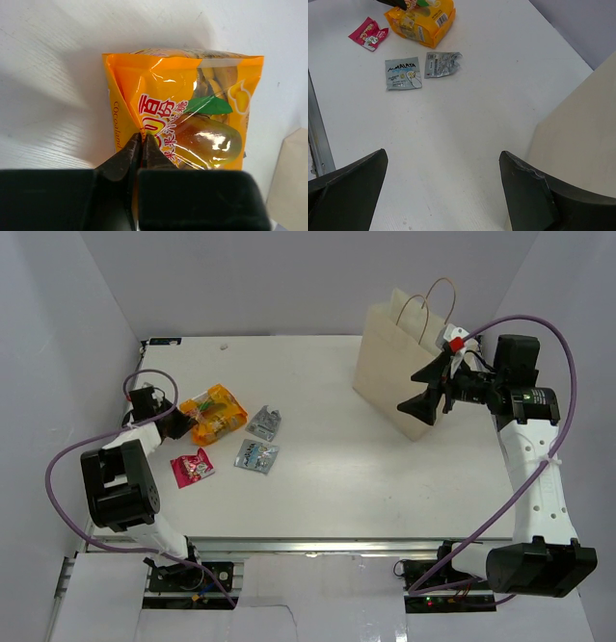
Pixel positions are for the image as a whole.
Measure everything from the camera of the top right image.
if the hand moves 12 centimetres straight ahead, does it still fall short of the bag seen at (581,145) no
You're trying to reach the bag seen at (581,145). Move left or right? right
